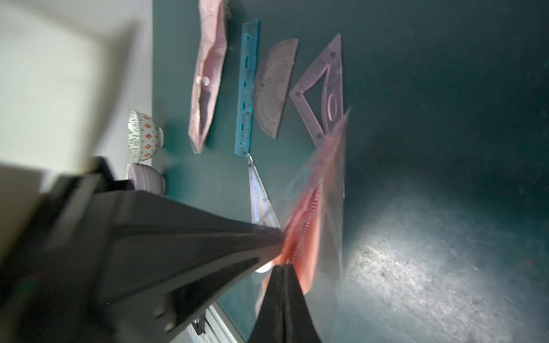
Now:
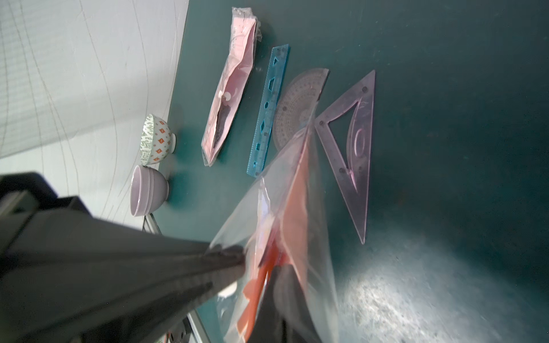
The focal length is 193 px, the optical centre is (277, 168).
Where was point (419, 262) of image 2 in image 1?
[391, 205]
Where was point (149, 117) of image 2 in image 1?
[132, 114]
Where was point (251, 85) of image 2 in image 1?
[227, 66]
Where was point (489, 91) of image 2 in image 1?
[440, 40]
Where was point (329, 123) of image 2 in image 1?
[304, 93]
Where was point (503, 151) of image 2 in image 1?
[453, 94]
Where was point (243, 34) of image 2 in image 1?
[212, 13]
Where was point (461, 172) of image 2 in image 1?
[420, 119]
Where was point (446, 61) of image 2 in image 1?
[402, 15]
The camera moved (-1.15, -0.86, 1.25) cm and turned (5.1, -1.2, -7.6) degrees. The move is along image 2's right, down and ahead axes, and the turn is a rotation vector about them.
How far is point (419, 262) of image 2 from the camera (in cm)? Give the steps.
In image 1: (391, 205)
Lens distortion: small, but non-square pixels can throw off triangulation
Estimated depth ≈ 13.2 cm
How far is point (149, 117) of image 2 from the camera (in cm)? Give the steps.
In image 1: (132, 114)
Lens distortion: small
Without the rotation = (132, 114) rotated by (-5.1, 1.2, 7.6) degrees = (149, 115)
Parallax in y = 115 - 117 = -2 px, too small to triangulate
Estimated depth ≈ 46.4 cm
